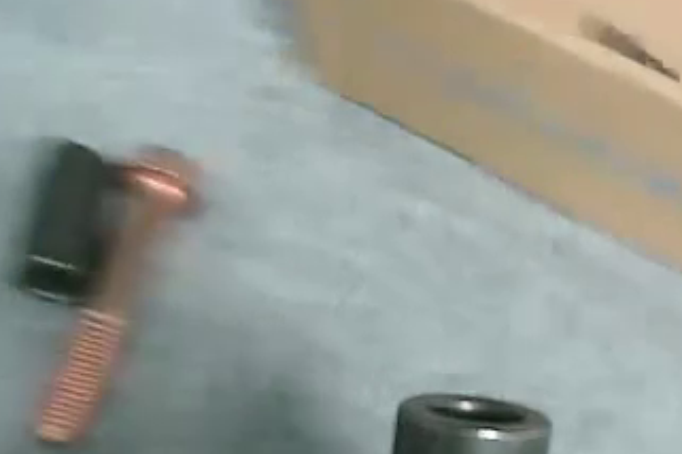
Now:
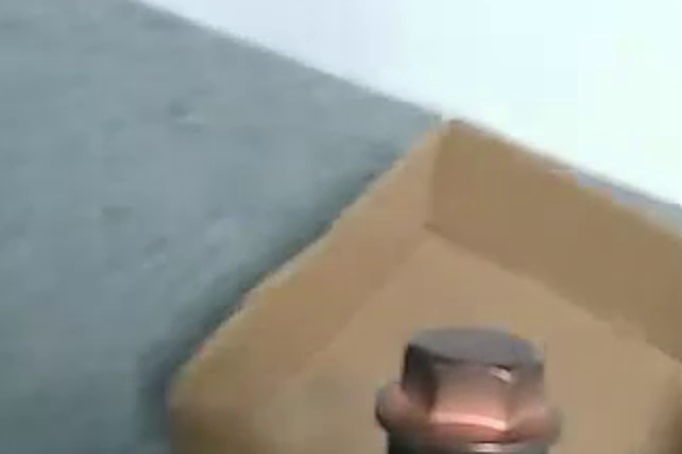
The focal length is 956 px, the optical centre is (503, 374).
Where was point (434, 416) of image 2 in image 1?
moved
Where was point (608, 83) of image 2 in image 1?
out of view
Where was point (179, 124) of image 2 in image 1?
out of view
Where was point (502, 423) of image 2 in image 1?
moved
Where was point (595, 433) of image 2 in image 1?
out of view
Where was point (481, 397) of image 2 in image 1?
moved
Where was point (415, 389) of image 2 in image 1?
moved
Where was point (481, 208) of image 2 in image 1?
out of view
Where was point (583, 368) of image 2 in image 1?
out of view
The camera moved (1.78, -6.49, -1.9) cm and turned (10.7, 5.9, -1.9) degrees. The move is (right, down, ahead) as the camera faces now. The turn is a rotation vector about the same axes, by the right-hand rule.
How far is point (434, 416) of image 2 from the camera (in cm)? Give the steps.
Match in image 1: it moved, so can't triangulate
Estimated depth ≈ 10.5 cm
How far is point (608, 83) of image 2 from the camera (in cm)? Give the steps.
Match in image 1: out of view, so can't triangulate
Estimated depth ≈ 40.3 cm
